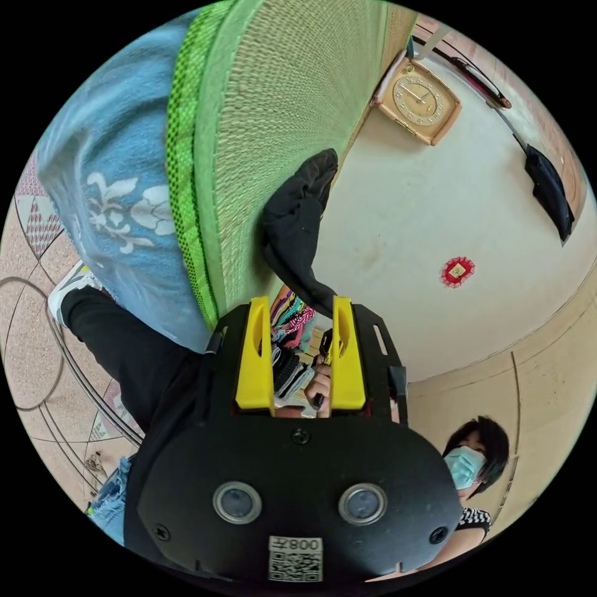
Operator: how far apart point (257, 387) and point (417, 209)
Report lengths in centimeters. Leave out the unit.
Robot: 98.9
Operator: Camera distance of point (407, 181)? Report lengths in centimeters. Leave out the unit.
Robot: 59.5
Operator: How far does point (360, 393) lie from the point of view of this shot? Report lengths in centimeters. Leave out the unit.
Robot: 6.5
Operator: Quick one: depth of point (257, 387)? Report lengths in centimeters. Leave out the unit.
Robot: 6.7
